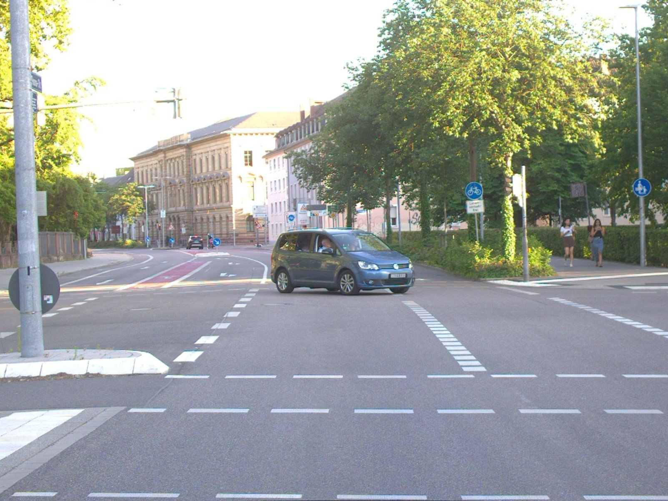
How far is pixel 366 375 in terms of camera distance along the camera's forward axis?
15.5 metres

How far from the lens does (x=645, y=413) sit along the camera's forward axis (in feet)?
39.9

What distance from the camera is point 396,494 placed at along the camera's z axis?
8356 mm

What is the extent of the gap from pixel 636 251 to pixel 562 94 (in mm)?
11702

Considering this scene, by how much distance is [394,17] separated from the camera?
2058 inches

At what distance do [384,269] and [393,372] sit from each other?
714 inches

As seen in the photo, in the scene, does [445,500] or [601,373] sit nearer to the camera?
[445,500]

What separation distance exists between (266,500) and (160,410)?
4255mm

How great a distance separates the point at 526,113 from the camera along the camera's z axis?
4300cm

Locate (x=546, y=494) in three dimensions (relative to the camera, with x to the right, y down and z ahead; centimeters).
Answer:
(124, 141, 834)

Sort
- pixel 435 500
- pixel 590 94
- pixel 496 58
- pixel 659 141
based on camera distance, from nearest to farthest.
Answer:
1. pixel 435 500
2. pixel 496 58
3. pixel 590 94
4. pixel 659 141

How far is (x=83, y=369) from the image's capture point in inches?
612

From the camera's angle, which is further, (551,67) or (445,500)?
(551,67)

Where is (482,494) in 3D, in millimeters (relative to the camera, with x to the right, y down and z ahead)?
(871, 1418, 8375)

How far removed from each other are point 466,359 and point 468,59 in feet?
78.6

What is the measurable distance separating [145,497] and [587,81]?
36537 millimetres

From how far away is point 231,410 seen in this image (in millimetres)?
12457

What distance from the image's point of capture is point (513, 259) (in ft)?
144

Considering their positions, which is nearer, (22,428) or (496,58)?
(22,428)

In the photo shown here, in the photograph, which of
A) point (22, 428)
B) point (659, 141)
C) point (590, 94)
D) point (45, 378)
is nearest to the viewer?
point (22, 428)

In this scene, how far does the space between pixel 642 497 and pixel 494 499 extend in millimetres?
878

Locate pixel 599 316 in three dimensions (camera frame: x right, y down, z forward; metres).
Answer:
(4.61, 1.14, 24.82)

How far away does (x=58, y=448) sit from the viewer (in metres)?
10.2
